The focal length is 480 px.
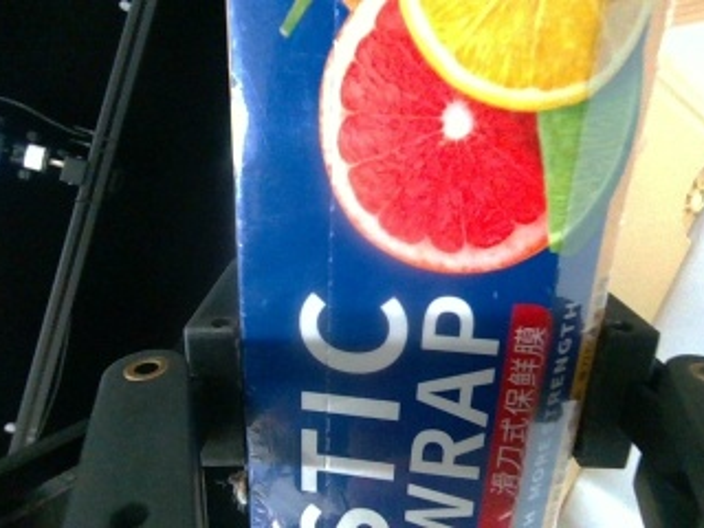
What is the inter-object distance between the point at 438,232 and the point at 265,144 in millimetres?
26

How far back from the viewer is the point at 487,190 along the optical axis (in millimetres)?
61

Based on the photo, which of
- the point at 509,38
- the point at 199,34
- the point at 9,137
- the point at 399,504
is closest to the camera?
the point at 509,38

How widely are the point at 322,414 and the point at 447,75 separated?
2.04 inches

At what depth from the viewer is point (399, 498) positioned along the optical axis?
77 millimetres

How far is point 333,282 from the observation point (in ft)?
0.221

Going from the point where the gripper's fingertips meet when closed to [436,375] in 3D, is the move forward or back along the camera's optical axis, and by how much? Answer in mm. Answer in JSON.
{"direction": "back", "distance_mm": 43}

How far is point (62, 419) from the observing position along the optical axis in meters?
0.943

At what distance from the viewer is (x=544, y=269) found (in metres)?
0.063

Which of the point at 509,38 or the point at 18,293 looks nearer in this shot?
the point at 509,38

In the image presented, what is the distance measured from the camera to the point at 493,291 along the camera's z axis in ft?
0.213

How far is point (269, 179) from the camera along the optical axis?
0.064 metres

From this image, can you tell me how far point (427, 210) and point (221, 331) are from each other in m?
0.038

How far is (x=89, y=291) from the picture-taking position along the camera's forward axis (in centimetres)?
91.1

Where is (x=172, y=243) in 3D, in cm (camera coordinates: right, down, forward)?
(-36.4, -4.2, 96.7)

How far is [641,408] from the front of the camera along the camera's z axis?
7.3cm

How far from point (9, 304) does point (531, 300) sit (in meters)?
1.030

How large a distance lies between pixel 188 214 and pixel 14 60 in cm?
38.0

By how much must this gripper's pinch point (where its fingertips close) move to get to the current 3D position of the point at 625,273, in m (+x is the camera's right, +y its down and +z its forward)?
(0.149, -0.001, 0.162)

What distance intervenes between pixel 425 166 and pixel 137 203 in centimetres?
95.9

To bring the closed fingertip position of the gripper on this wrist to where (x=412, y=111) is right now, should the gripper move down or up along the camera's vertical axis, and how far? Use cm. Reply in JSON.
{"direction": "up", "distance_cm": 2.5}

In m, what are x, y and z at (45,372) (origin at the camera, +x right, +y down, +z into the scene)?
(-0.578, 0.205, 0.891)

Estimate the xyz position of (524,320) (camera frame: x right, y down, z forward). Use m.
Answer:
(0.024, 0.008, 0.066)

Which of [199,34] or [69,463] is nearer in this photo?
[69,463]

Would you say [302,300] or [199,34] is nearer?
[302,300]

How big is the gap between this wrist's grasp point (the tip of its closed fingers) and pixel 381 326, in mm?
44

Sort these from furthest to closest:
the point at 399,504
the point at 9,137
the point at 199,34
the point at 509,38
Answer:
1. the point at 199,34
2. the point at 9,137
3. the point at 399,504
4. the point at 509,38
